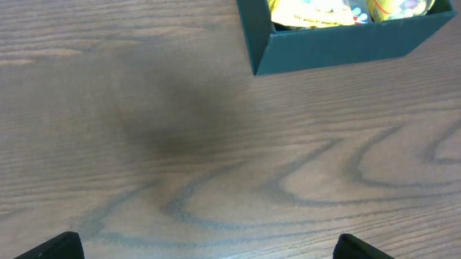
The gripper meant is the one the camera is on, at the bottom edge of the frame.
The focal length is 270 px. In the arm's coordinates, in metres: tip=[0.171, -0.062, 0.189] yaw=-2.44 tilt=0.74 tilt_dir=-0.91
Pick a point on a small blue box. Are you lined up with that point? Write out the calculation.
Small blue box: at (288, 50)
Spot straight below the gripper: (197, 236)
Gap right in the picture ≈ 0.093 m
Gap up in the picture ≈ 0.192 m
Picture right, in the arm's axes = (cos(yaw), sin(yaw)) = (cos(-2.44), sin(-2.44)) = (-0.764, -0.645)
Picture up, in the arm's axes = (-sin(yaw), cos(yaw)) = (0.645, -0.764)
Move = gap right × picture right + gap up × picture up = 0.093 × (-0.764, -0.645) + 0.192 × (0.645, -0.764) = (0.053, -0.207) m
Goal = tip + move = (0.171, -0.062) + (0.053, -0.207) = (0.224, -0.269) m
Distance to move = √(0.053² + (-0.207)²) = 0.214 m
Lined up (within 0.02 m)? 0.214 ≥ 0.02, so no
